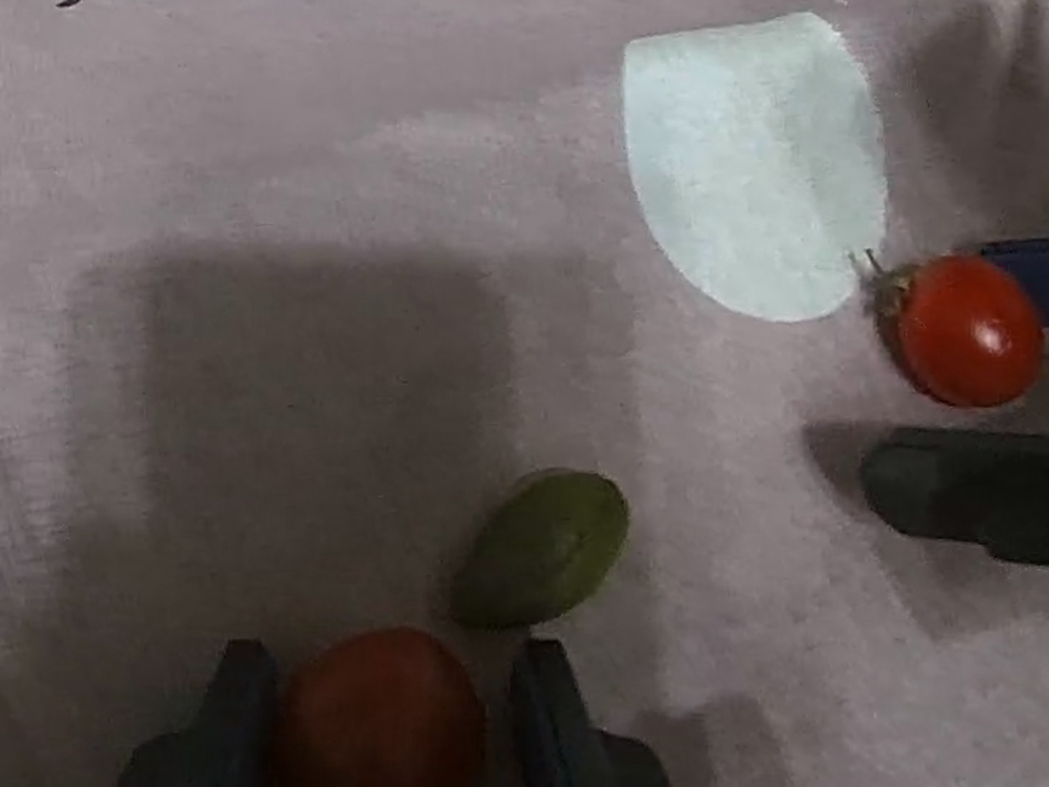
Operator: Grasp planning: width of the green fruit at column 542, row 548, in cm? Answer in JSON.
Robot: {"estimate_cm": 2.0}
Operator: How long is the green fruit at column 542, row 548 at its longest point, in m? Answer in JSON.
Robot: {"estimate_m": 0.028}
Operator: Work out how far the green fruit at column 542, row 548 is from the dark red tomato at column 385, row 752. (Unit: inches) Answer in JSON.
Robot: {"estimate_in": 1.5}
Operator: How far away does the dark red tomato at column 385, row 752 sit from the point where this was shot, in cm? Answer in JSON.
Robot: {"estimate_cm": 9.9}
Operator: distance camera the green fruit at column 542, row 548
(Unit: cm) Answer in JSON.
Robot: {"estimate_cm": 12.3}
